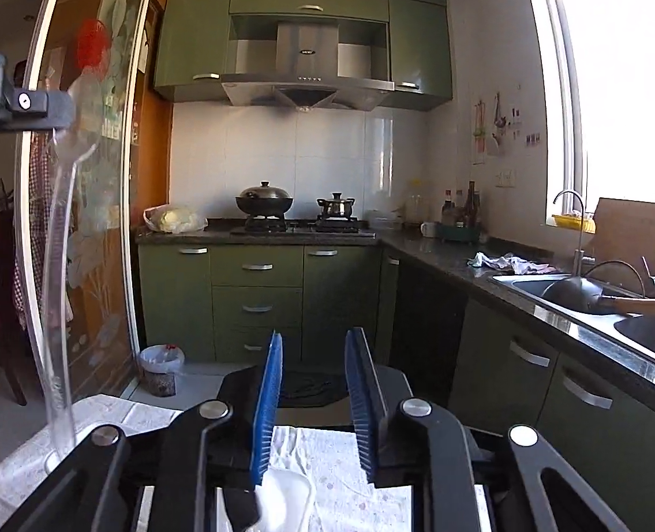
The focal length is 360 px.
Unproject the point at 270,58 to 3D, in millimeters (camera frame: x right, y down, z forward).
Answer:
(-361, -1357, 2028)

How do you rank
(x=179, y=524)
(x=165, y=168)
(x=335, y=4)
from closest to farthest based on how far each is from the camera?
(x=179, y=524) → (x=335, y=4) → (x=165, y=168)

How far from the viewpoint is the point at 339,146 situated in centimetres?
221.8

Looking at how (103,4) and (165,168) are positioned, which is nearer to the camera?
(103,4)

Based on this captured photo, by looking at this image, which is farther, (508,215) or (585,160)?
(508,215)

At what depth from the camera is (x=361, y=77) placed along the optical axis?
83.29 inches

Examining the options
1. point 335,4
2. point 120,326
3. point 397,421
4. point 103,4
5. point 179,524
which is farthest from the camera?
point 335,4

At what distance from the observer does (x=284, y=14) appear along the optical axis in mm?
1645

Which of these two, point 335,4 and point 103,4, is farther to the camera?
point 335,4

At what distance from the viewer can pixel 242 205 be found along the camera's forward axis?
1.901 m

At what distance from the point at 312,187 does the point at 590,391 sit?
78.88 inches

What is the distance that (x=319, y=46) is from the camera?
178.3cm

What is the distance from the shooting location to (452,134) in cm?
197.2

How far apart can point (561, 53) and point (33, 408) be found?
2988 millimetres

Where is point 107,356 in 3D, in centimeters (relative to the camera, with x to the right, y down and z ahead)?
(-98.4, 41.5, 134.3)

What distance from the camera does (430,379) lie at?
1169 millimetres

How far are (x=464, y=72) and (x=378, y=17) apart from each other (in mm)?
604

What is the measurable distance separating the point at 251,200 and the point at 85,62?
1.118 meters

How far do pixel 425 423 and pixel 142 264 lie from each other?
186.8 cm

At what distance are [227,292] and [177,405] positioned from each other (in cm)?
63.2

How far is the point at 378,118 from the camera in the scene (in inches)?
87.27

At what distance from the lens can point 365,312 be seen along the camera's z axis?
6.140ft

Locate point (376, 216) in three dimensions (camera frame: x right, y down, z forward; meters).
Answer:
(0.315, -0.318, 2.255)
